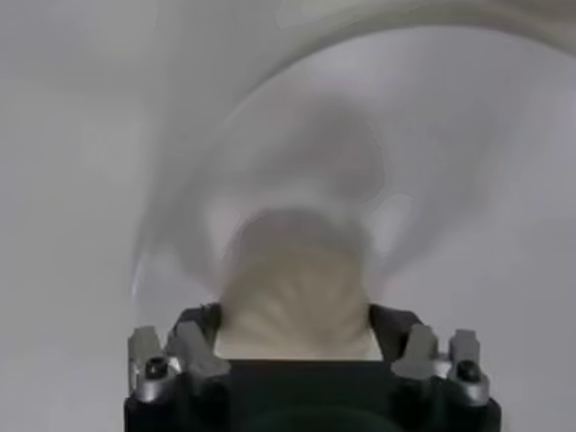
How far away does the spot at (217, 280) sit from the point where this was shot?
23.8 cm

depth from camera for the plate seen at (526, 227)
25.5 cm

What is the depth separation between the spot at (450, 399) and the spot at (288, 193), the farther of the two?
9.1 cm

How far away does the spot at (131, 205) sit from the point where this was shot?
24.4 cm

